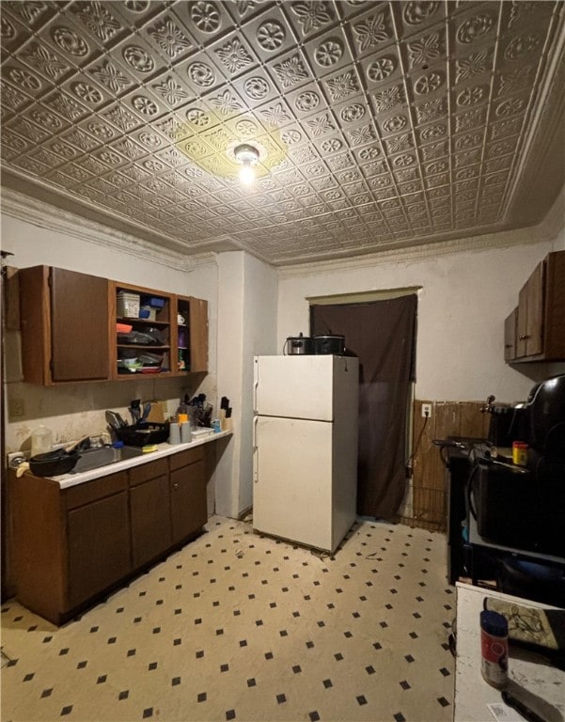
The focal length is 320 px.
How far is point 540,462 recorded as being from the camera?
4.34 feet

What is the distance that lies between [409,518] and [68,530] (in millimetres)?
2770

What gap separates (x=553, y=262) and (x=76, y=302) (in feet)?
8.89

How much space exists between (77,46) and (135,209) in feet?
4.16

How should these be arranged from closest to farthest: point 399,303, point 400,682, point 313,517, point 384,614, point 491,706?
point 491,706 < point 400,682 < point 384,614 < point 313,517 < point 399,303

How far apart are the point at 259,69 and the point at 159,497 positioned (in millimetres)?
2572

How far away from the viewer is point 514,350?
215cm

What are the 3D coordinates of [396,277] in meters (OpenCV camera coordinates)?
(1.11, -0.81, 3.08)

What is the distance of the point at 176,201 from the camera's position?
220 cm

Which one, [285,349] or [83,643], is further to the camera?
[285,349]

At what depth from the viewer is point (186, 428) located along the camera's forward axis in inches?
104

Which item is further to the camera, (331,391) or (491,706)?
(331,391)

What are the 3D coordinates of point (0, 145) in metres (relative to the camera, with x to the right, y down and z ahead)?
(-1.43, -1.09, 1.60)

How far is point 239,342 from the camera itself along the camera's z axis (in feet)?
10.1

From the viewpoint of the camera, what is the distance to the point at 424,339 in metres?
2.98

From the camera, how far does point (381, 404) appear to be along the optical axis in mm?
3092

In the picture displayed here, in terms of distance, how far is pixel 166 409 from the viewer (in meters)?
3.12

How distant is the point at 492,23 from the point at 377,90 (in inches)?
15.3

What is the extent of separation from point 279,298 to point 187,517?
2398 mm

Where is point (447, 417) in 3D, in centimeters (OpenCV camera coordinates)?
(150, 51, 287)

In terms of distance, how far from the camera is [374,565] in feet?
7.88

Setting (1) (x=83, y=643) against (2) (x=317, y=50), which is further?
(1) (x=83, y=643)

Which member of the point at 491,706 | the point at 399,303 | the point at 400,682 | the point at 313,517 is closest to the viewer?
the point at 491,706
